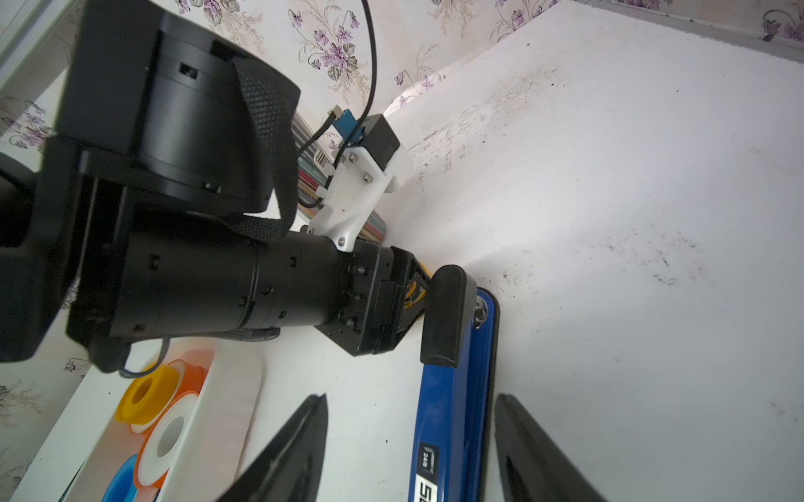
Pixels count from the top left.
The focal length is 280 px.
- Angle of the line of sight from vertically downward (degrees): 49
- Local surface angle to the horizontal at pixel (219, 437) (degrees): 78
